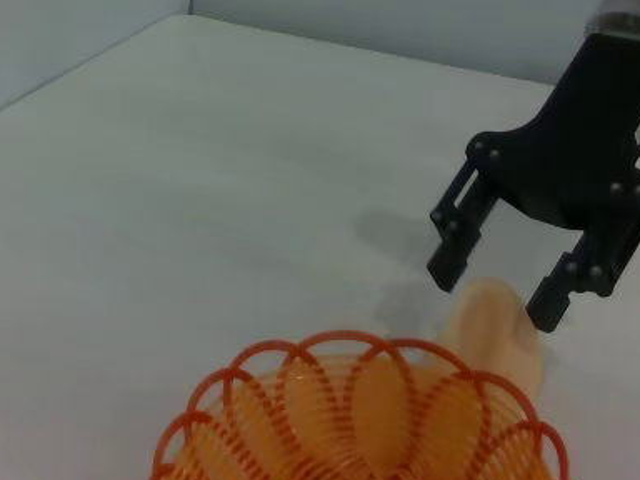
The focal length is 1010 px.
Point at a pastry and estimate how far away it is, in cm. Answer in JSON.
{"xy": [489, 330], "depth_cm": 51.1}
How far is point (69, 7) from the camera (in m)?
0.83
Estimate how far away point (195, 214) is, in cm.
65.0
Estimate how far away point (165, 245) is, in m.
0.61
